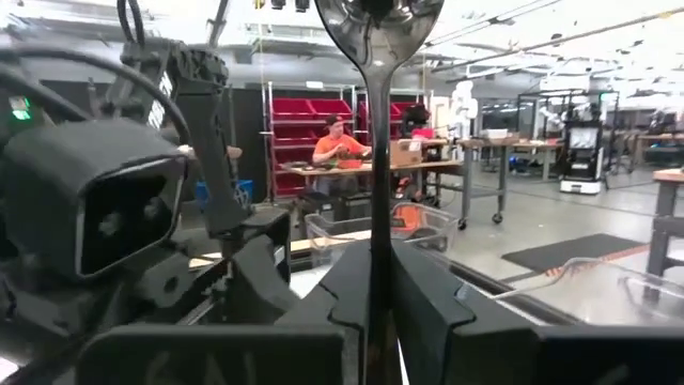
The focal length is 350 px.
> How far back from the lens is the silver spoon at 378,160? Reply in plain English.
The distance between the lens and the silver spoon at 378,160 is 0.10 m.
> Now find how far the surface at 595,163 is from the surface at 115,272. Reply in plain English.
A straight line from the surface at 115,272 to the surface at 595,163 would be 6.17 m long.
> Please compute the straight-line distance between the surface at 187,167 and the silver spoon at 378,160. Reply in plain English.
The segment joining the surface at 187,167 and the silver spoon at 378,160 has a length of 0.09 m.
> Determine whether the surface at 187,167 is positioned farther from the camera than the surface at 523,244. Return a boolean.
false
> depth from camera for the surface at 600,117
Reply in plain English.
The range from the camera to the surface at 600,117 is 5.09 m.
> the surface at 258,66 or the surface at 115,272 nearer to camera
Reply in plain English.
Comparing the surface at 258,66 and the surface at 115,272, the smaller distance from the camera belongs to the surface at 115,272.
